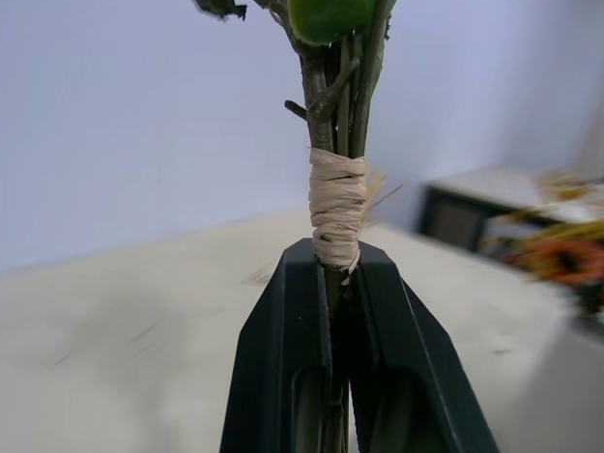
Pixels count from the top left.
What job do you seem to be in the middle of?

I seem to be handling a small bouquet, perhaps picking it up or placing it somewhere.

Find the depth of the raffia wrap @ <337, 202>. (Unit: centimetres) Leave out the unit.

7.5

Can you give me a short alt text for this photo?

A dark two-fingered gripper holds a bundle of stems bound with a pale tan tie, with a blurry pale surface behind it.

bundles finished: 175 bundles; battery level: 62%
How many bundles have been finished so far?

So far, 175 bundles have been finished.

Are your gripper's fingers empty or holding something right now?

They are holding something: a bundle of plant stems is between them.

